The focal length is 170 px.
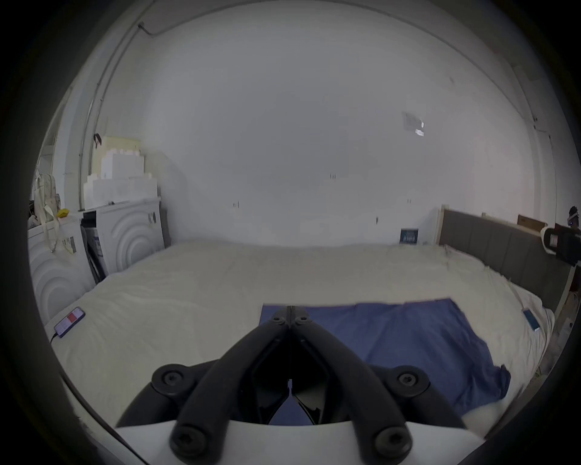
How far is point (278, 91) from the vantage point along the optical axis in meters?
0.905

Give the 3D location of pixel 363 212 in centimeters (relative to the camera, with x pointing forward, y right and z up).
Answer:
(110.2, 49.3, 13.9)

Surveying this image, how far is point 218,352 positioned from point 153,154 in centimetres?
152.3

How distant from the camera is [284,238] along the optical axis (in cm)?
115.5

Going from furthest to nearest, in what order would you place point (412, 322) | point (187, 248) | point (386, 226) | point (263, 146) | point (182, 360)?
point (386, 226) > point (263, 146) > point (187, 248) > point (412, 322) > point (182, 360)

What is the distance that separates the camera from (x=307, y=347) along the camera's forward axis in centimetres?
7.0

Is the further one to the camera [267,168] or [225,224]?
[225,224]

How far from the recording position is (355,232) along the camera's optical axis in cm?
113.4

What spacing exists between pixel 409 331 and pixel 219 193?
1.231 m

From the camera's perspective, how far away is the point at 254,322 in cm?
42.3

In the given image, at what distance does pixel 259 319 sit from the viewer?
437 mm

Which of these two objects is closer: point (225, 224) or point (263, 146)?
point (263, 146)

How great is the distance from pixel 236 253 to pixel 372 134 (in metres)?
1.176

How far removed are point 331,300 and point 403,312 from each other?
236mm

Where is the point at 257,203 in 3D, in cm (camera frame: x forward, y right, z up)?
(110.5, -22.4, 19.4)

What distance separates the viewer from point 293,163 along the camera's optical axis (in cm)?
103.6

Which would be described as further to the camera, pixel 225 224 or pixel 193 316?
pixel 225 224

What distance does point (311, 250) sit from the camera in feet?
3.357

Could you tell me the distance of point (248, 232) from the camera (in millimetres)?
1155

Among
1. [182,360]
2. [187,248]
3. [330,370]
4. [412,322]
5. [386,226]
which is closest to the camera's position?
[330,370]

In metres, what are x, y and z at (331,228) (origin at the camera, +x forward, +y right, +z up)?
(1.130, 0.274, 0.029)

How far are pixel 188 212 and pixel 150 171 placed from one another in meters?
0.550

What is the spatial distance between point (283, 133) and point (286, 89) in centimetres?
34.7
